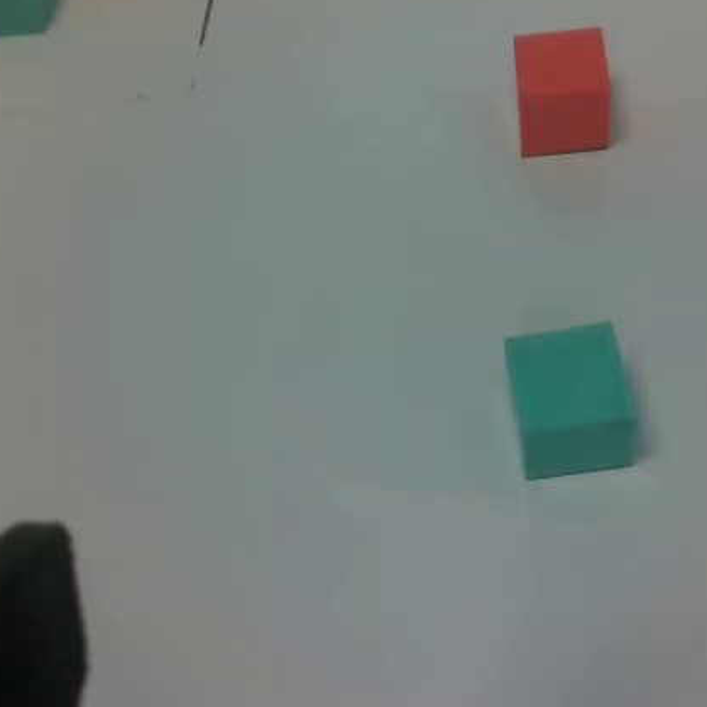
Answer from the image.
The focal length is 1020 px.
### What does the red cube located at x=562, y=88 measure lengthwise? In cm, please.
approx. 5.6 cm

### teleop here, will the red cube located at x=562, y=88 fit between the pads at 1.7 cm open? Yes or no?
no

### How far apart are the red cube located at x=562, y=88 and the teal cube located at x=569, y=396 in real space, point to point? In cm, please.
approx. 15.6 cm

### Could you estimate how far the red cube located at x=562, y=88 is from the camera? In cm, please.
approx. 45.3 cm

